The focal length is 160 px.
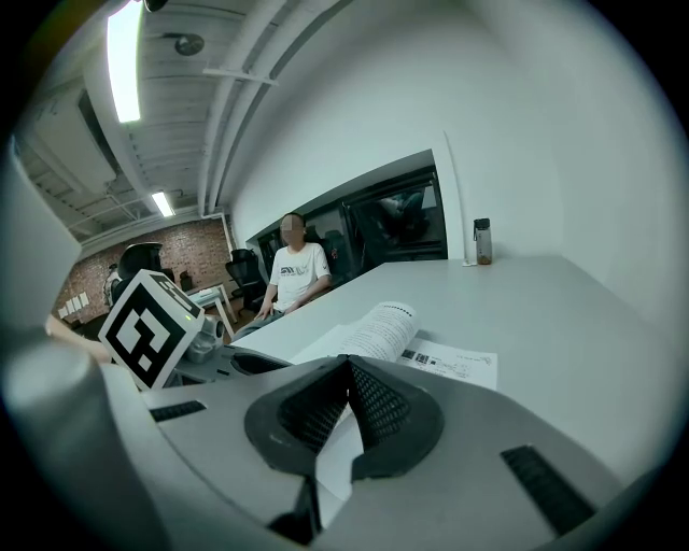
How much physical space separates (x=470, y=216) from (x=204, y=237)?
4950 mm

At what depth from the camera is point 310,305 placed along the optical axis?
0.617 metres

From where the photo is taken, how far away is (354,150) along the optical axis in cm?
94.8

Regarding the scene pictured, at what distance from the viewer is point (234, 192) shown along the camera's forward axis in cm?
281.6

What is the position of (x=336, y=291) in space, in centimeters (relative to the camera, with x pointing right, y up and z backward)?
(-4.6, -6.9, -71.6)

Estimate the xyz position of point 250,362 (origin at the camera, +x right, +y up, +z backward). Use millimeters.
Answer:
(-104, -94, -148)

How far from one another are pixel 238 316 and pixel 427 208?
10.549 ft

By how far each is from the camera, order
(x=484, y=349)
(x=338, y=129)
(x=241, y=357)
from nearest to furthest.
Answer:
(x=241, y=357)
(x=484, y=349)
(x=338, y=129)

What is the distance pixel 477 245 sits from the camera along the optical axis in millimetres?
590

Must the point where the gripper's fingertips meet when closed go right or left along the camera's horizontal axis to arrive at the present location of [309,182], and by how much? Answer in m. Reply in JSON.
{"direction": "left", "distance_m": 0.325}

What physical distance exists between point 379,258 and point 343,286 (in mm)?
864

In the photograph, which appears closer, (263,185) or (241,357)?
(241,357)

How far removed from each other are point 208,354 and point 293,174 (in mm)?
1751

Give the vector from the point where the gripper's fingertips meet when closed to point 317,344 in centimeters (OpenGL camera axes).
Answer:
(-6.0, -10.4, -24.2)

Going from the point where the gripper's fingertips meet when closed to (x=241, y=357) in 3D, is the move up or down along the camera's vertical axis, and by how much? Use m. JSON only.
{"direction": "down", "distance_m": 0.034}

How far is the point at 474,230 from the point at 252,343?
923 mm

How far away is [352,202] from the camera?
56.51 inches

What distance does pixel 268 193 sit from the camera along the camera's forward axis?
1842 millimetres

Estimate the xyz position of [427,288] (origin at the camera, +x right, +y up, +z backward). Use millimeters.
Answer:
(268, -44, -503)

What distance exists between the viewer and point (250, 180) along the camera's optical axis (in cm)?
213.9

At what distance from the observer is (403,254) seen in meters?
1.339

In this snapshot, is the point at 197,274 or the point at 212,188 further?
the point at 197,274

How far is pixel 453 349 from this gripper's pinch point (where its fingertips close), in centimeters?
23.1

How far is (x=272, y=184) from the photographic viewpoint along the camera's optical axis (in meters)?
1.725

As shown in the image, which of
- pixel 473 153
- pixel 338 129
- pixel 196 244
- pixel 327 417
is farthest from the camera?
pixel 196 244

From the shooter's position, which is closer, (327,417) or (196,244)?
(327,417)

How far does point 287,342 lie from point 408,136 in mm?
1123
